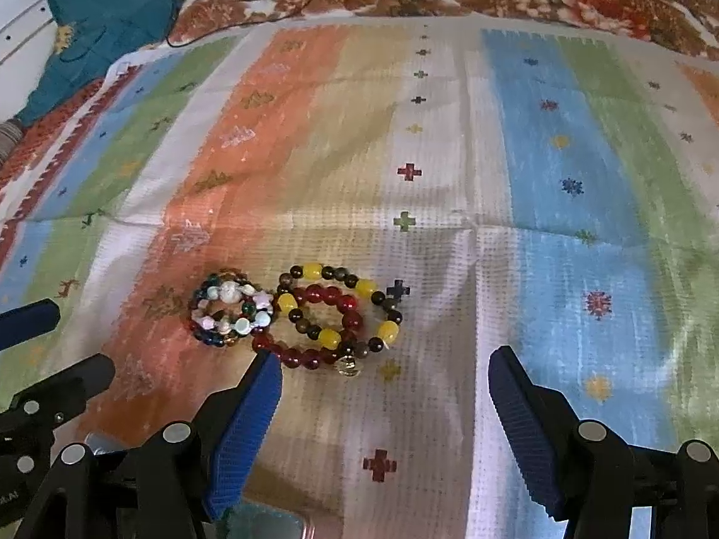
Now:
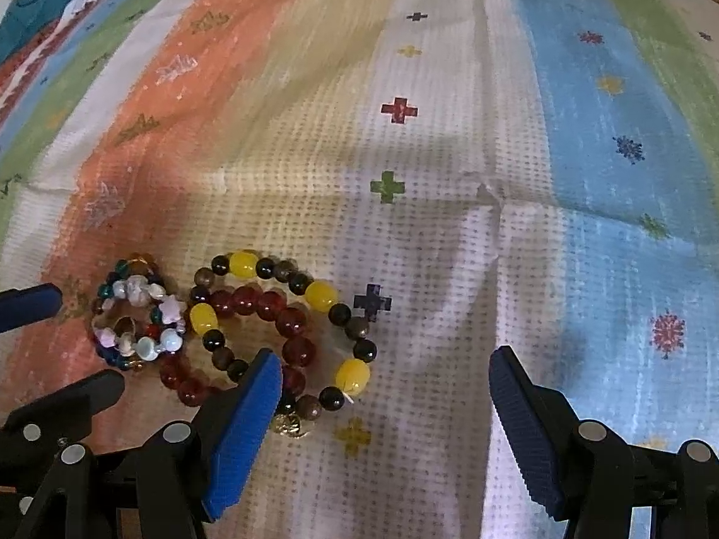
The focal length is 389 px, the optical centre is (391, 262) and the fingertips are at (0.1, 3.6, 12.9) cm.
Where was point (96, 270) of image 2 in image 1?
[188, 281]
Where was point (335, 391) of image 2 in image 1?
[378, 340]
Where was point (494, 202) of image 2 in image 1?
[472, 227]
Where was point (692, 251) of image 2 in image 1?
[618, 251]
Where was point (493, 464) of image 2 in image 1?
[479, 381]
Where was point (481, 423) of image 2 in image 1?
[469, 356]
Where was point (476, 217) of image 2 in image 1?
[461, 237]
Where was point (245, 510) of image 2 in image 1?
[312, 430]
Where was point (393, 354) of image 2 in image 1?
[412, 320]
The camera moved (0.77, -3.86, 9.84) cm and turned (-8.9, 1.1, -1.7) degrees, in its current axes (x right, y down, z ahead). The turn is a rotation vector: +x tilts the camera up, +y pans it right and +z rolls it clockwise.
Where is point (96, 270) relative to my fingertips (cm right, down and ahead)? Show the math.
Match in image 1: (188, 281)
Lens distortion: too large to triangulate
Depth ≈ 18.3 cm
Right of the camera ≈ -17.6 cm
Down from the camera ≈ 0.5 cm
From the fingertips = (right, down, depth) - fingertips = (-17.6, 0.5, 18.3) - (0.1, 3.6, 12.9) = (-17.7, -3.1, 5.4) cm
Between the fingers? no
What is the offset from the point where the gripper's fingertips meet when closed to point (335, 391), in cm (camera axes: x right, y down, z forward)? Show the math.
Match in image 1: (378, 340)
Lens distortion: small
Corrected for the turn = (378, 340) rotated by (8.9, -1.1, 1.7) degrees = (369, 278)
Disparity in y = 278 - 391 = -113 px
Pixels from centre = 278 - 262 = 16 px
Depth = (focal length × move down - pixels from centre × move ahead) / disparity = (389 × (-3.86) - 16 × 9.84) / (-113) = (-1501.54 - 157.44) / (-113) = -1658.98 / (-113) = 14.7 cm
Right of the camera ≈ -2.2 cm
Down from the camera ≈ 5.1 cm
From the fingertips = (right, down, depth) - fingertips = (-2.2, 5.1, 14.7) - (0.1, 3.6, 12.9) = (-2.3, 1.5, 1.8) cm
Between the fingers? no
